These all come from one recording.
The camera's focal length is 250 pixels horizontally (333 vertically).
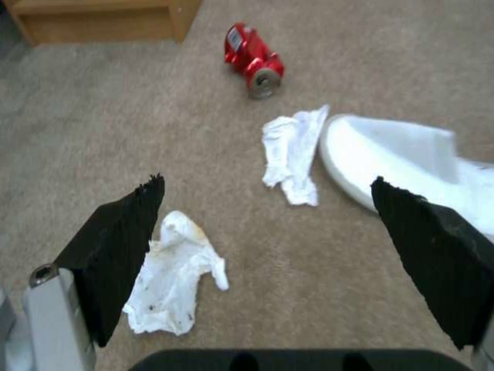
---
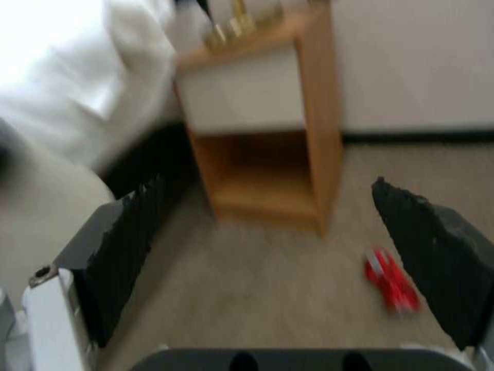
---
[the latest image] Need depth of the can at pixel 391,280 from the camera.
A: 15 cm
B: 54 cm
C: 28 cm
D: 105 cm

B

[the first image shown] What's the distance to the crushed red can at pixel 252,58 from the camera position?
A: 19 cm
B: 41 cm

B

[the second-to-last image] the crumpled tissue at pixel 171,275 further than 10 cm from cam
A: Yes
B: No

A

